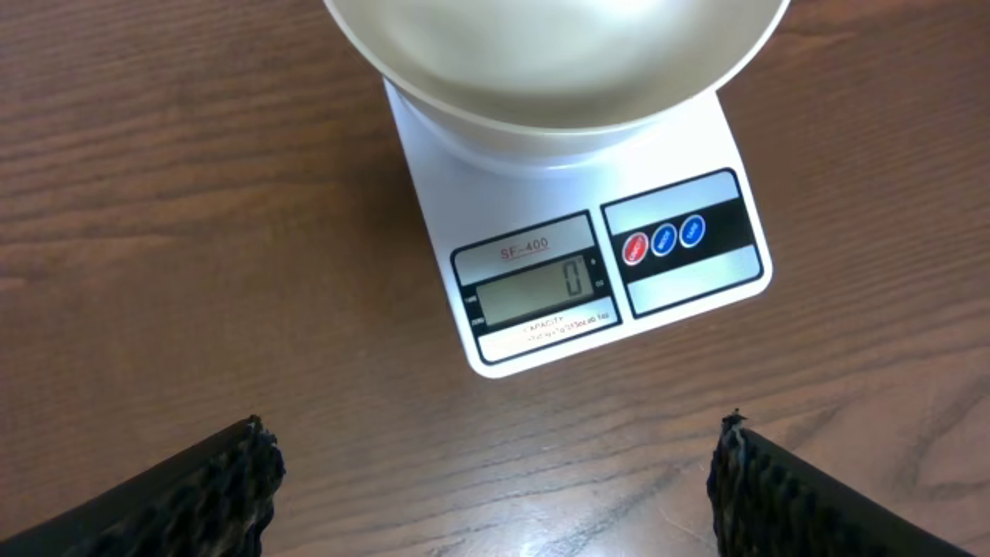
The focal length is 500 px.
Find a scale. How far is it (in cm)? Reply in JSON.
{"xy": [599, 246], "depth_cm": 23.3}
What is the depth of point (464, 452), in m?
0.238
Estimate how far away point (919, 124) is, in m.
0.265
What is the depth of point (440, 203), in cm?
23.0
